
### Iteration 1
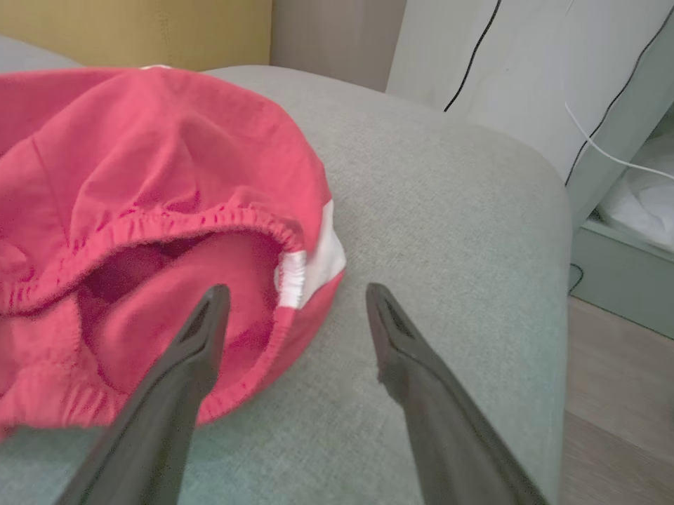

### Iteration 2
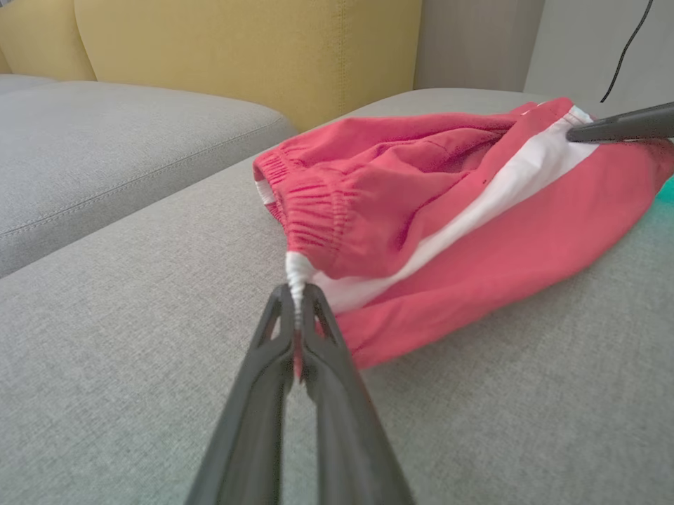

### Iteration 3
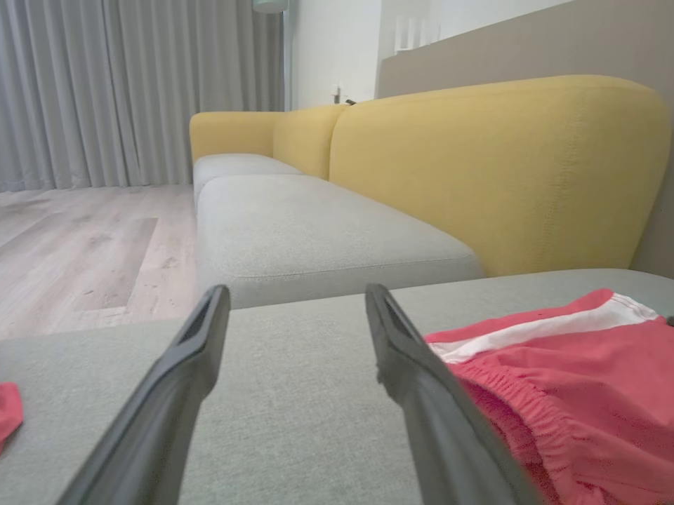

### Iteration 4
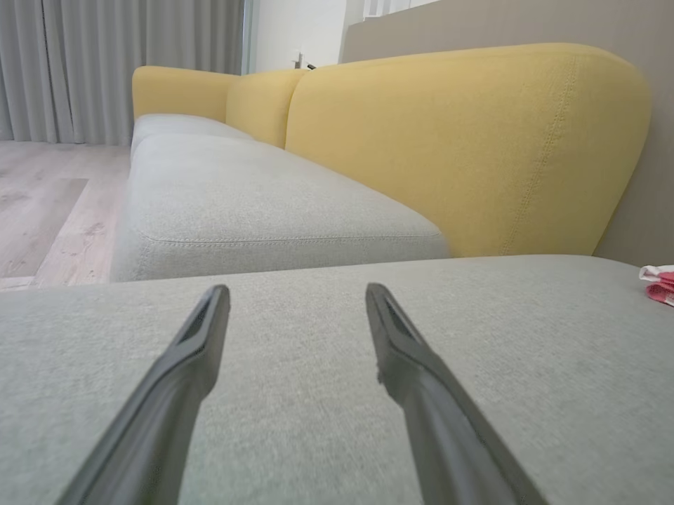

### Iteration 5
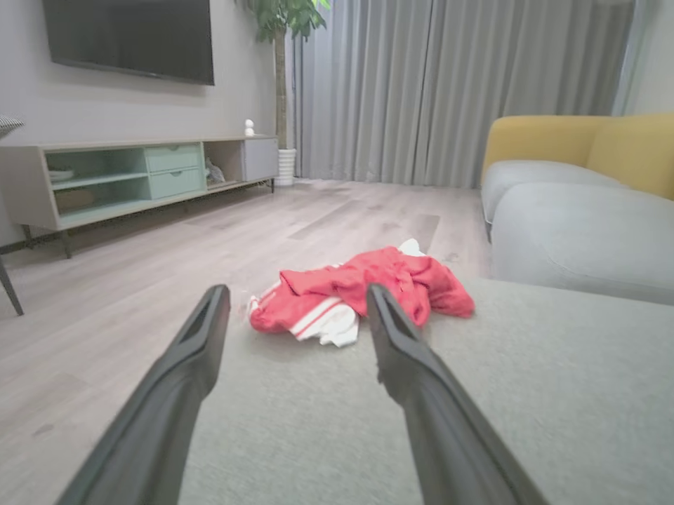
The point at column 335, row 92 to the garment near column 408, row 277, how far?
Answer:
3.856 m
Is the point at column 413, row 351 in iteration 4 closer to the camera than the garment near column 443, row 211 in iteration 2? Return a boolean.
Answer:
true
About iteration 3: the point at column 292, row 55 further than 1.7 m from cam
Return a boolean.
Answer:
true
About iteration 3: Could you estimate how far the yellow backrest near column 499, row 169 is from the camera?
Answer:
0.759 m
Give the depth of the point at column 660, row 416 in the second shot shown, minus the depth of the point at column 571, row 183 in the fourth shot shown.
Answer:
-0.490 m
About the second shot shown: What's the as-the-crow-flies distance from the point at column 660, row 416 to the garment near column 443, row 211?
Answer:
0.116 m
